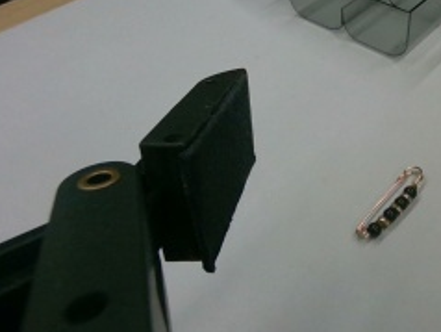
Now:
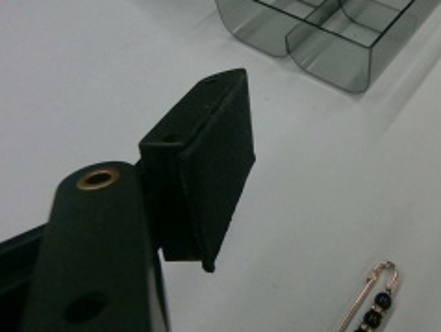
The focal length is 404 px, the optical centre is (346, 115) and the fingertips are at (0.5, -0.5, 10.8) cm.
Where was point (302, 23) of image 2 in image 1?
out of view
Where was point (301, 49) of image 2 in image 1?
[354, 21]
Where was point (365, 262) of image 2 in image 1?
[397, 168]
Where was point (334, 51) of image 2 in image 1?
[381, 23]
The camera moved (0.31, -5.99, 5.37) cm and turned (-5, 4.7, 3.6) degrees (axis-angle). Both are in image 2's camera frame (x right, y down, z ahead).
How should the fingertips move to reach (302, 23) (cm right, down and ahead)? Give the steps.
Same point in image 1: out of view, so can't triangulate
Estimated depth ≈ 23.4 cm
Right of the camera = (x - centre x) · depth / focal length = (302 - 346) · 23.4 / 404 = -2.5 cm
Down from the camera = (y - centre y) · depth / focal length = (23 - 115) · 23.4 / 404 = -5.3 cm
From the fingertips = (right, down, depth) - fingertips = (-2.5, -5.3, 23.4) - (0.5, -0.5, 10.8) = (-3.0, -4.8, 12.6) cm
Between the fingers? no
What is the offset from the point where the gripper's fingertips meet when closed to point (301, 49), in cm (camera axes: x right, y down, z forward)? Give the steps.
Same point in image 1: (354, 21)
Lens distortion: small
With the camera's turn undone = (354, 21) rotated by (5, -4.7, -3.6) degrees = (313, -17)
Disparity in y = -17 - 49 = -66 px
Pixels from centre = -17 - 115 = -132 px
Depth = (focal length · move down - pixels from centre · move ahead) / disparity = (404 · (-5.99) - (-132) · 5.37) / (-66) = (-2419.96 - (-708.84)) / (-66) = -1711.12 / (-66) = 25.9 cm
Right of the camera = (x - centre x) · depth / focal length = (301 - 346) · 25.9 / 404 = -2.9 cm
Down from the camera = (y - centre y) · depth / focal length = (49 - 115) · 25.9 / 404 = -4.2 cm
From the fingertips = (right, down, depth) - fingertips = (-2.9, -4.2, 25.9) - (0.5, -0.5, 10.8) = (-3.4, -3.7, 15.1) cm
Between the fingers? no
